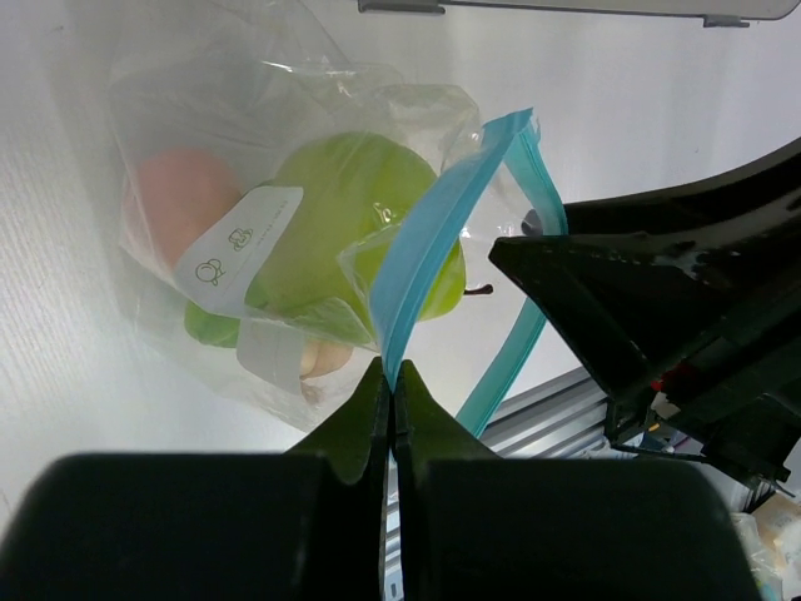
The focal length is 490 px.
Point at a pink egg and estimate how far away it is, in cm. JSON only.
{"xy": [188, 188], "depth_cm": 24.2}
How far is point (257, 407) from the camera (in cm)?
30.9
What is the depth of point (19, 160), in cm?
21.5
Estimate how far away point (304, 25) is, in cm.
25.4
